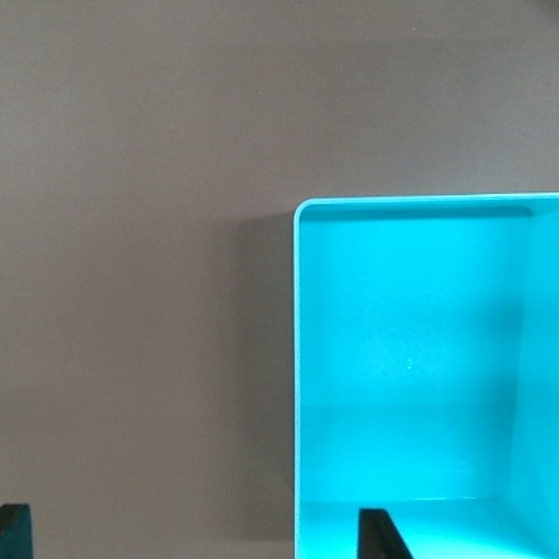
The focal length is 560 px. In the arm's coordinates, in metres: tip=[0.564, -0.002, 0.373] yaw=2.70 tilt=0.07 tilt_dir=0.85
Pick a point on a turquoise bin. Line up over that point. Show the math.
Turquoise bin: at (449, 312)
Spot straight below the gripper: (228, 305)
Offset right in the image ≈ 0.211 m
Offset up in the image ≈ -0.009 m
Image right, in the arm's axes = (cos(yaw), sin(yaw)) = (cos(2.70), sin(2.70)) = (-0.904, 0.427)
Image up, in the arm's axes = (-sin(yaw), cos(yaw)) = (-0.427, -0.904)
Move = offset right · image right + offset up · image up = 0.211 · (-0.904, 0.427) + (-0.009) · (-0.427, -0.904) = (-0.187, 0.098) m
Goal = tip + move = (0.564, -0.002) + (-0.187, 0.098) = (0.377, 0.096) m
Distance to move = √((-0.187)² + 0.098²) = 0.211 m
Already lined up (within 0.02 m)? 0.211 ≥ 0.02, so no
